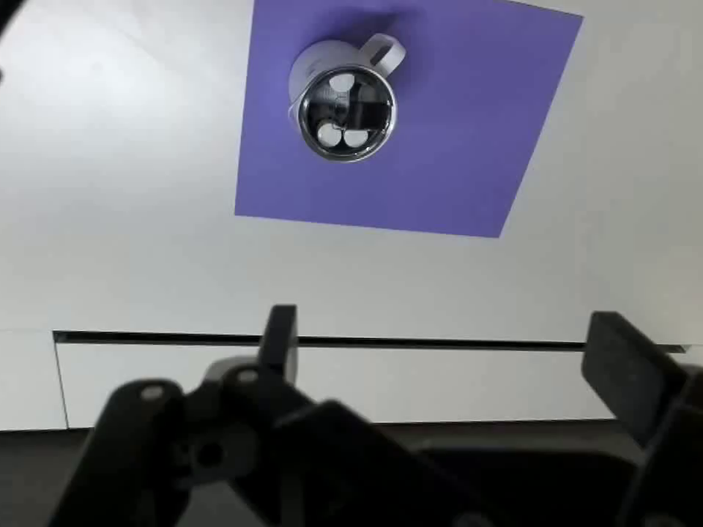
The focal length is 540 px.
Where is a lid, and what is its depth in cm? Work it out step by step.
Pixel: (348, 103)
Edges: (301, 129), (393, 98)
Apparent span = √((393 − 301)² + (129 − 98)²) = 97 px
True span ≈ 8.2 cm
Distance from the camera = focal length × true span / apparent span = 540 × 8.2 / 97 = 45.6 cm
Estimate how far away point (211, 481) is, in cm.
11.6
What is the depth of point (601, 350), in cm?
15.2
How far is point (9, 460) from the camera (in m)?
0.715
